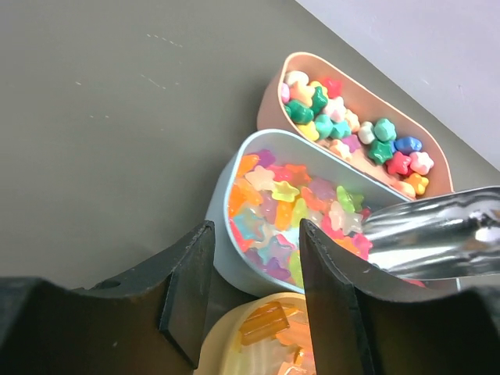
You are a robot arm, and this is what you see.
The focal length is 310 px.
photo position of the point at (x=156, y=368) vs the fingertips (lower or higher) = Lower
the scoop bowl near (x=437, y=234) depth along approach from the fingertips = 3.5cm
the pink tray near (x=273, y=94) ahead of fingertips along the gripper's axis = 11.4cm
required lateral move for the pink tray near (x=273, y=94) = Right
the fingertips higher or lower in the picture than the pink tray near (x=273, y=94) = Lower
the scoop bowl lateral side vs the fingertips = Right
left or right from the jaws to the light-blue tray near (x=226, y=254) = Left
